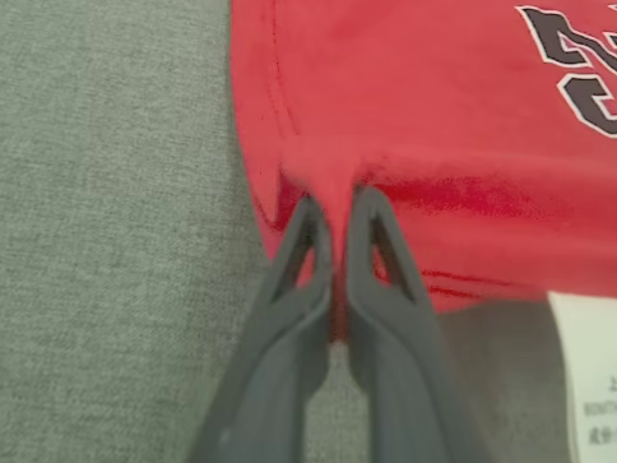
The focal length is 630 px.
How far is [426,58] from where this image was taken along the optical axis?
0.780 ft

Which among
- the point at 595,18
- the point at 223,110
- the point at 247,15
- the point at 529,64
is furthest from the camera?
the point at 595,18

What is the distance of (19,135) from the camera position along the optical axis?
7.07 inches

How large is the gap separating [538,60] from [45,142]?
0.651ft

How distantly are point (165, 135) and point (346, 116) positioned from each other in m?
0.06

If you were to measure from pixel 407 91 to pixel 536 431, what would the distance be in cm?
11.9

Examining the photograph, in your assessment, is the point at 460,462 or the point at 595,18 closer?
the point at 460,462

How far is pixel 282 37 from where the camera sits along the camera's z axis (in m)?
0.22

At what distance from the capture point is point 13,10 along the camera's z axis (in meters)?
0.21

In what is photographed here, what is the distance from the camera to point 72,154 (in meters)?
0.18

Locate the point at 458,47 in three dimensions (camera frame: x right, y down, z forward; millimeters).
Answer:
(62, -76, 250)

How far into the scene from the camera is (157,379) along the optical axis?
0.500 ft

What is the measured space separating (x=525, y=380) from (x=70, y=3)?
197mm

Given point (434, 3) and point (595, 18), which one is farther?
point (595, 18)

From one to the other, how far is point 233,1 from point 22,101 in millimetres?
89

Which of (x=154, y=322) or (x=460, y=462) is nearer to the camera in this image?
(x=460, y=462)

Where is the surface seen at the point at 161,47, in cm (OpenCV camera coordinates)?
(-5.1, -6.5, 21.5)

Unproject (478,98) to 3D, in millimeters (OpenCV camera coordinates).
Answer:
(63, -50, 226)

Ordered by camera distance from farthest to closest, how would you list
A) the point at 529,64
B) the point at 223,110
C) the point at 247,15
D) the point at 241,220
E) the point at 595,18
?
1. the point at 595,18
2. the point at 529,64
3. the point at 247,15
4. the point at 223,110
5. the point at 241,220

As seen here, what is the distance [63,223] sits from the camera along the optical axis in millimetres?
167

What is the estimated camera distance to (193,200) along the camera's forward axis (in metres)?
0.18

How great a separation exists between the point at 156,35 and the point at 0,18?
0.05 m

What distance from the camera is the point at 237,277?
6.77 inches
